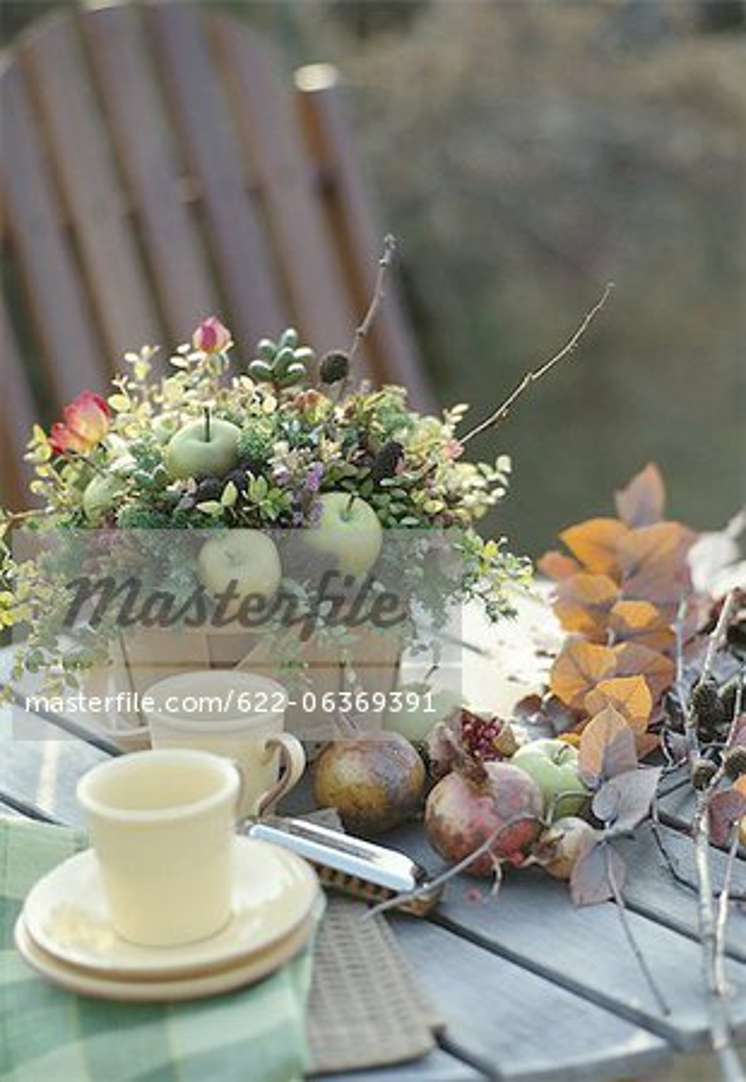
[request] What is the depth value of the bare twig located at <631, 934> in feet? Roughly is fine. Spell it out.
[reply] five feet
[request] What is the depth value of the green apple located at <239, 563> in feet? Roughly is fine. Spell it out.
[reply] five feet
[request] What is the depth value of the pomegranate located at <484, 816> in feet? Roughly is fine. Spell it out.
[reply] five feet
